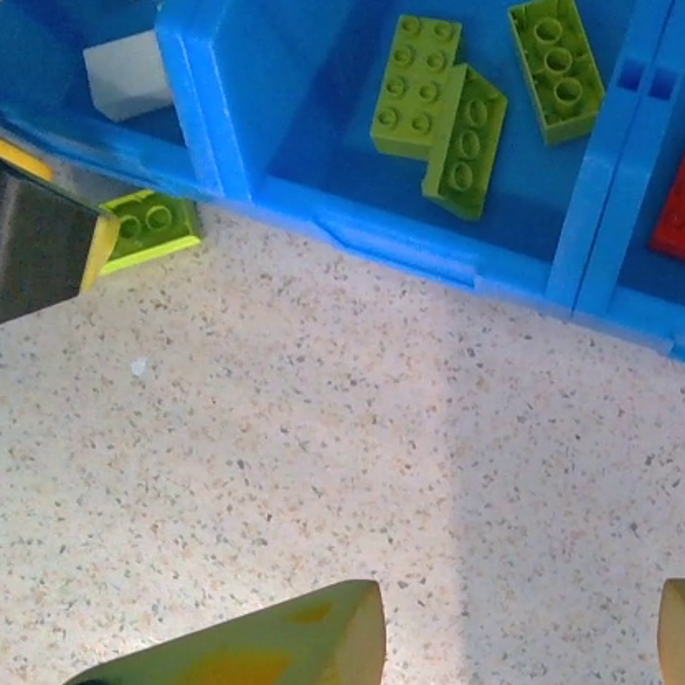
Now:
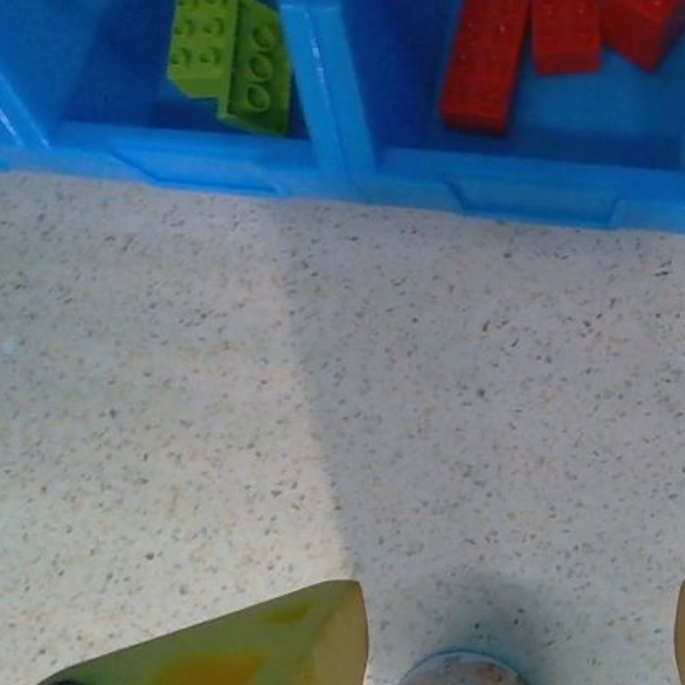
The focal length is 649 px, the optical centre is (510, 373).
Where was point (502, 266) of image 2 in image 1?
[677, 401]
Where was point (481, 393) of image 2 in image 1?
[633, 527]
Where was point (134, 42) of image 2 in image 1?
[339, 83]
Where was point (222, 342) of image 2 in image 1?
[369, 414]
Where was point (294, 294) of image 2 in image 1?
[455, 381]
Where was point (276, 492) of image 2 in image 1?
[403, 584]
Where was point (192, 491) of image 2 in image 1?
[313, 563]
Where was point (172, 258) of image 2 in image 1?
[330, 313]
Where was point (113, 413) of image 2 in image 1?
[241, 463]
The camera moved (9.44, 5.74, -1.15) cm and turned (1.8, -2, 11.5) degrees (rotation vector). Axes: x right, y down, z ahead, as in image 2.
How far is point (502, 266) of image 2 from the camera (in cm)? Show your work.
Match in image 1: (677, 401)
Lens distortion: small
With the camera's turn undone = (677, 401) rotated by (-1.8, 2, -11.5) degrees = (706, 385)
Parallax in x = 706 - 502 = 204 px
Pixels from centre = 706 - 510 = 196 px
Depth = (focal length * move right - pixels from centre * move ahead) / parallax = (649 * 9.44 - 196 * (-1.15)) / 204 = (6126.56 - (-225.4)) / 204 = 6351.96 / 204 = 31.1 cm
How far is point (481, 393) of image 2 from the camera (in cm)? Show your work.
Match in image 1: (633, 527)
Lens distortion: small
With the camera's turn undone = (633, 527) rotated by (-1.8, 2, -11.5) degrees = (688, 519)
Parallax in x = 688 - 481 = 207 px
Pixels from centre = 688 - 510 = 178 px
Depth = (focal length * move right - pixels from centre * move ahead) / parallax = (649 * 9.44 - 178 * (-1.15)) / 207 = (6126.56 - (-204.7)) / 207 = 6331.26 / 207 = 30.6 cm
